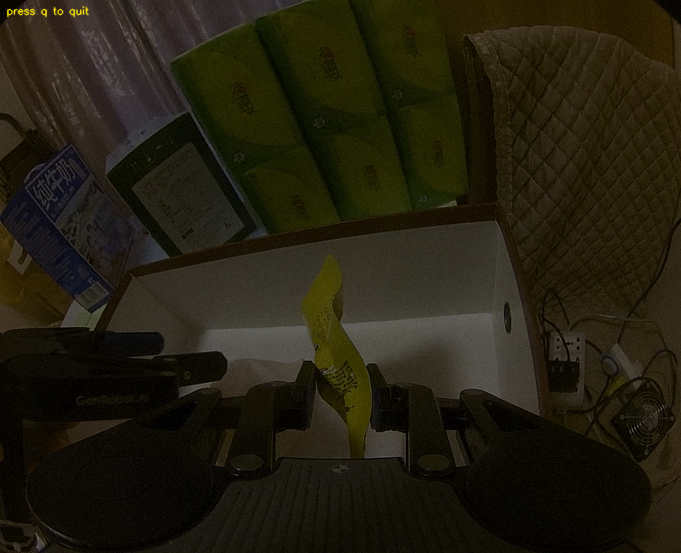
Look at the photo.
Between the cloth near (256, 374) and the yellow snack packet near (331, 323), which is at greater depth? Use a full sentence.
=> Between the cloth near (256, 374) and the yellow snack packet near (331, 323), the object deeper in the scene is the cloth.
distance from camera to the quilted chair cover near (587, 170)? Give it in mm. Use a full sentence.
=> The range from the camera to the quilted chair cover near (587, 170) is 323 millimeters.
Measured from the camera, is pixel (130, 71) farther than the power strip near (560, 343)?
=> Yes.
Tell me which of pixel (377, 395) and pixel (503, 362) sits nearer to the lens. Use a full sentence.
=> Between pixel (377, 395) and pixel (503, 362), the one closer to the camera is pixel (377, 395).
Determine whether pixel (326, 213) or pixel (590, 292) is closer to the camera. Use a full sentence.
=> Comparing pixel (326, 213) and pixel (590, 292), the smaller distance from the camera belongs to pixel (326, 213).
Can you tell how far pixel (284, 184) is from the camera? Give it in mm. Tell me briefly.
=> Looking through the camera, pixel (284, 184) is about 301 millimeters away.
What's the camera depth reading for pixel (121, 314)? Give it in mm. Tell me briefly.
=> The z-distance from the camera to pixel (121, 314) is 267 millimeters.
